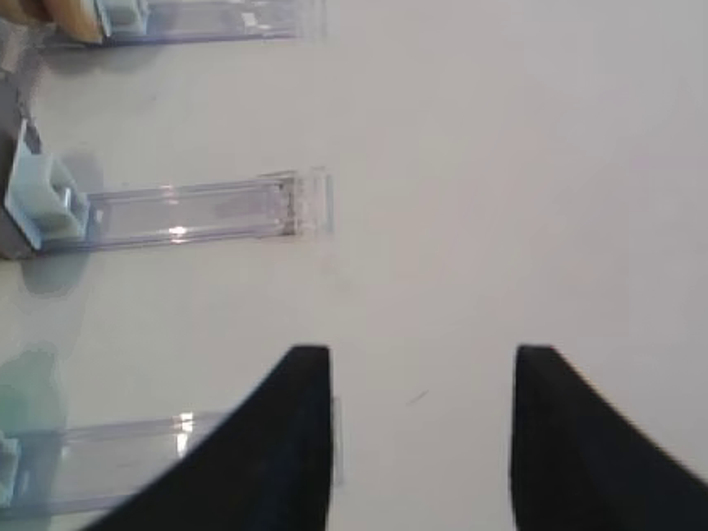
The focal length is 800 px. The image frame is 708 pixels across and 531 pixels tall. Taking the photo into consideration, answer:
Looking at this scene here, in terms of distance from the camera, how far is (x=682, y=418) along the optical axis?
0.327 m

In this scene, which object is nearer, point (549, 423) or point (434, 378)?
point (549, 423)

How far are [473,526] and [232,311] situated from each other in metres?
0.144

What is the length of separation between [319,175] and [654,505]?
0.353 m

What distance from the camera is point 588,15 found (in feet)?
1.565

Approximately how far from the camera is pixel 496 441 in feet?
1.078

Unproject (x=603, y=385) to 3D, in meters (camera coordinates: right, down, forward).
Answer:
(0.107, 0.051, 0.338)

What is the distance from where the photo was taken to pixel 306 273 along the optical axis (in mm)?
383

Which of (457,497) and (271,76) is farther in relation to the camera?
(271,76)

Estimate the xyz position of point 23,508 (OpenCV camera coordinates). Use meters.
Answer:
(-0.127, 0.094, 0.330)

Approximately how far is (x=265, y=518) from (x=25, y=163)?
337mm

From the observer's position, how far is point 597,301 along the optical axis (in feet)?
1.189

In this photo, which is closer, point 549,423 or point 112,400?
point 549,423

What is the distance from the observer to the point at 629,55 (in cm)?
45.4

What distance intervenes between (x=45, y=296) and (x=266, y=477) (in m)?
0.332

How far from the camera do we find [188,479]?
0.083 metres

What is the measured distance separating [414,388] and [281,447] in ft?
0.856

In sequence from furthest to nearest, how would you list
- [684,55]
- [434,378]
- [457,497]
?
[684,55] → [434,378] → [457,497]

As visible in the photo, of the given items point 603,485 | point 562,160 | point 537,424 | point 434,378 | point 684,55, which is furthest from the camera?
point 684,55

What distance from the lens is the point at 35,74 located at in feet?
1.558

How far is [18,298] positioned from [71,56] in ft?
0.548

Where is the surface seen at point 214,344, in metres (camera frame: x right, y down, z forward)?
(-0.061, 0.035, 0.365)

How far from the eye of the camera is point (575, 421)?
0.092 meters
